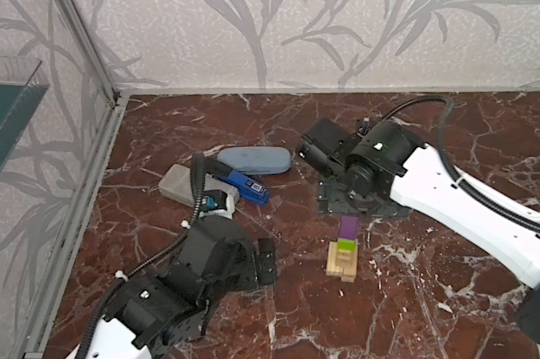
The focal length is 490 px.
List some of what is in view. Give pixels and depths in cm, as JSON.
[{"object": "blue stapler", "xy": [251, 189], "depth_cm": 101.1}, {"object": "blue grey oval case", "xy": [249, 159], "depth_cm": 106.8}]
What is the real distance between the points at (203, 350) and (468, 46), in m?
0.885
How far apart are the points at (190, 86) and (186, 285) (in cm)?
79.0
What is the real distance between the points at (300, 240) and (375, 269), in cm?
15.8
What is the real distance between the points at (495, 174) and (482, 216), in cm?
62.1
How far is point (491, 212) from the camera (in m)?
0.503
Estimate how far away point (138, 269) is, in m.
0.576
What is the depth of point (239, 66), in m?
1.230
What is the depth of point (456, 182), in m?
0.526
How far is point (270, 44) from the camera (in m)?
1.177
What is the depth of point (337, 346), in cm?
84.9
